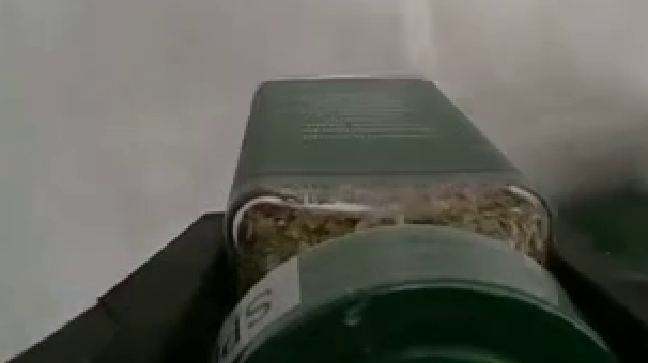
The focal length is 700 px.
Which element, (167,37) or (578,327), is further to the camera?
(167,37)

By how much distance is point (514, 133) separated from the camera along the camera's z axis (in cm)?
29.4

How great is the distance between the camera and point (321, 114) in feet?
0.379

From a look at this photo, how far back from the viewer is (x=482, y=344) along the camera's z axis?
0.218ft

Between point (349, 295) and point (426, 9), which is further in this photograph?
point (426, 9)

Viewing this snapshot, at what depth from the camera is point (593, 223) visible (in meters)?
0.303

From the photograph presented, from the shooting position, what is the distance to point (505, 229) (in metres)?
0.084

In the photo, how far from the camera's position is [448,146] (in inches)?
3.86

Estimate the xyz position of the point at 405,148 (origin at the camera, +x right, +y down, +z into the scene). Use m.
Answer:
(0.011, -0.005, 0.097)

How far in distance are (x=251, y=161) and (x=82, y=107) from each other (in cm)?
20.5

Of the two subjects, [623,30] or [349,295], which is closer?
[349,295]

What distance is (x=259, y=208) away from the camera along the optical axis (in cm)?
8.3

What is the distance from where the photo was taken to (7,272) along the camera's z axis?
0.958 feet

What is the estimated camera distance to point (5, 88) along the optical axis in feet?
0.897

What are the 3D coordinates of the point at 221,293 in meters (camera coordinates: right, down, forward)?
(-0.013, 0.015, 0.092)

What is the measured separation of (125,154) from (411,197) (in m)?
0.221

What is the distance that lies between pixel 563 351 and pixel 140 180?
0.241 m

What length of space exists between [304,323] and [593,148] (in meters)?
0.262

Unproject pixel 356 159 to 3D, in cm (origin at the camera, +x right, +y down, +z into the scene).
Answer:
(0.4, -0.3, 9.3)
